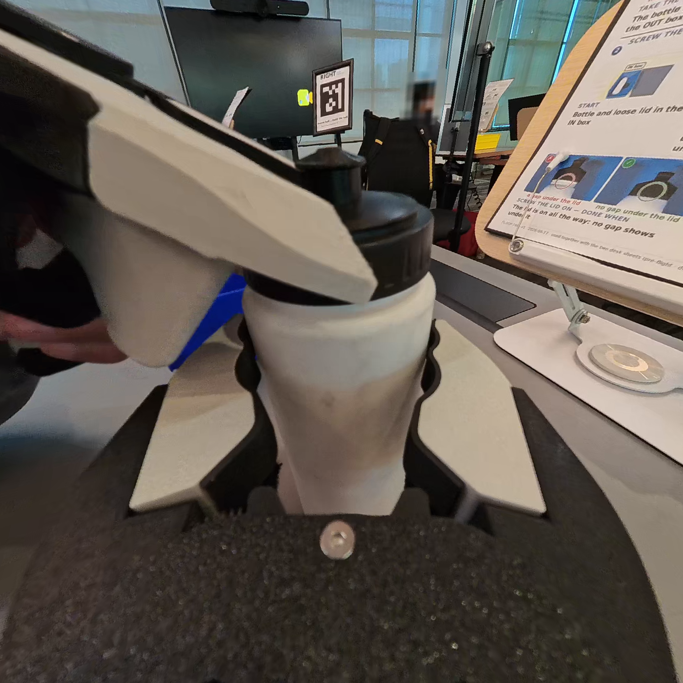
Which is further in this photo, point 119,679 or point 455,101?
point 455,101

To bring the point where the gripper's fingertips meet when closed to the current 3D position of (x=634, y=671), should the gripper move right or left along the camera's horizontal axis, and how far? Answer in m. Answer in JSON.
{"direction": "right", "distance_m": 0.041}

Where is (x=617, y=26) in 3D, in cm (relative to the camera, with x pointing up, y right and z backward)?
(27.3, 23.9, -24.8)

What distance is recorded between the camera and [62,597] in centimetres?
4.5

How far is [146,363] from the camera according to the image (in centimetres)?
7.8

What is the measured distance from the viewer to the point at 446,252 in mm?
646

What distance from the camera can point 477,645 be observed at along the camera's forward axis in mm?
39

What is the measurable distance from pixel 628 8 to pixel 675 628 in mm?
454

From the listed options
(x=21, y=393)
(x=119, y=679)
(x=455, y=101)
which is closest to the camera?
(x=119, y=679)

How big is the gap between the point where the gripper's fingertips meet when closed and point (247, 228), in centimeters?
9.2

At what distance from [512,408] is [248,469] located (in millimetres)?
72

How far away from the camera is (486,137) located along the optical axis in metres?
2.47

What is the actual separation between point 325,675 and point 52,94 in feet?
0.29

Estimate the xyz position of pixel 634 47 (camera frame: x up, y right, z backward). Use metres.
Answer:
(0.242, 0.242, -0.237)

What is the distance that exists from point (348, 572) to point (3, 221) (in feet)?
0.34

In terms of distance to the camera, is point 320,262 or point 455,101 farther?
point 455,101

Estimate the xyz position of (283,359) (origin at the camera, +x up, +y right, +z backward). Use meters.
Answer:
(-0.006, -0.019, -0.095)

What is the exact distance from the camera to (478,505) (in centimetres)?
6.0

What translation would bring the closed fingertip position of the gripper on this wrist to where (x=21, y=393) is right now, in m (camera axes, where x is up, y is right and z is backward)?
(-0.047, -0.224, -0.058)

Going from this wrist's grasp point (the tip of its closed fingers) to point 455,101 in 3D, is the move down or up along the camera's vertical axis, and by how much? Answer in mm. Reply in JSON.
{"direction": "up", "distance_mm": 636}

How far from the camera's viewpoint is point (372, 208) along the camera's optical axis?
0.274 feet

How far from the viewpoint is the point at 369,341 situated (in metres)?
0.09

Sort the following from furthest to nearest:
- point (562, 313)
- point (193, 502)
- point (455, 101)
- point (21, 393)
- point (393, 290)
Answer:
1. point (455, 101)
2. point (562, 313)
3. point (21, 393)
4. point (393, 290)
5. point (193, 502)

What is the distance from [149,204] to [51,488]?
317mm

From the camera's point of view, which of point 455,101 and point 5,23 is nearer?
point 5,23

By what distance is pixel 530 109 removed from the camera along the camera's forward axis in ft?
6.70

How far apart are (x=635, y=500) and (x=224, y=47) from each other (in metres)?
4.14
